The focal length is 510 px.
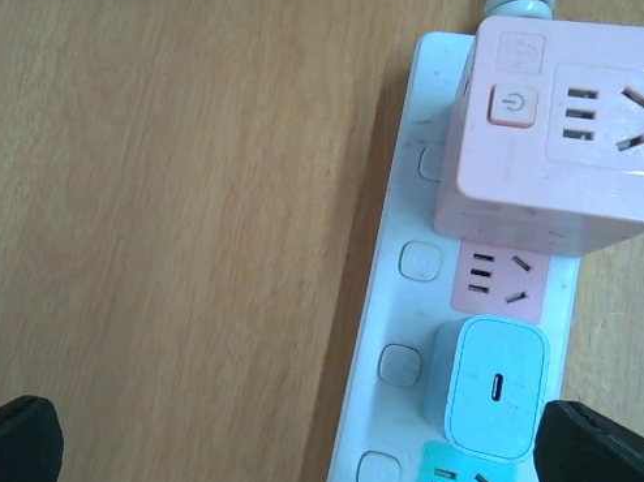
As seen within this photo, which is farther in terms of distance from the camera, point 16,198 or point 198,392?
point 16,198

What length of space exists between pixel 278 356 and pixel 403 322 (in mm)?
66

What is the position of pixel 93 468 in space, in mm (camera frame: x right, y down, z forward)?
(-109, 109, 236)

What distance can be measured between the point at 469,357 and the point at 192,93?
195 millimetres

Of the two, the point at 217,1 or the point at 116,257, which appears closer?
the point at 116,257

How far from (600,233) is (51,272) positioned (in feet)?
0.811

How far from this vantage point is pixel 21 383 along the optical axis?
248 millimetres

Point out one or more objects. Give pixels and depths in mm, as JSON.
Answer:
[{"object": "pink cube", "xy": [566, 133], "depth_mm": 150}, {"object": "pale blue charger", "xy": [497, 387], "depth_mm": 156}, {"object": "strip", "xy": [396, 315], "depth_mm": 204}]

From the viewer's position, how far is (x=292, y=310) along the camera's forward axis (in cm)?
23.9

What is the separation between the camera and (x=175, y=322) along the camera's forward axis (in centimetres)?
24.5

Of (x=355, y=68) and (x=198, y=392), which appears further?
(x=355, y=68)

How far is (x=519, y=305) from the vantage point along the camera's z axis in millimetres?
199

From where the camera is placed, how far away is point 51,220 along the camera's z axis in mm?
263

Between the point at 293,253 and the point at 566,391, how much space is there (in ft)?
0.431

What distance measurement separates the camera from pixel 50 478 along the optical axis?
8.9 cm

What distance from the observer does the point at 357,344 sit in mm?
206

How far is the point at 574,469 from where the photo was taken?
8.4 centimetres

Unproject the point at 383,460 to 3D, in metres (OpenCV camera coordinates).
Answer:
(0.023, 0.083, 0.194)
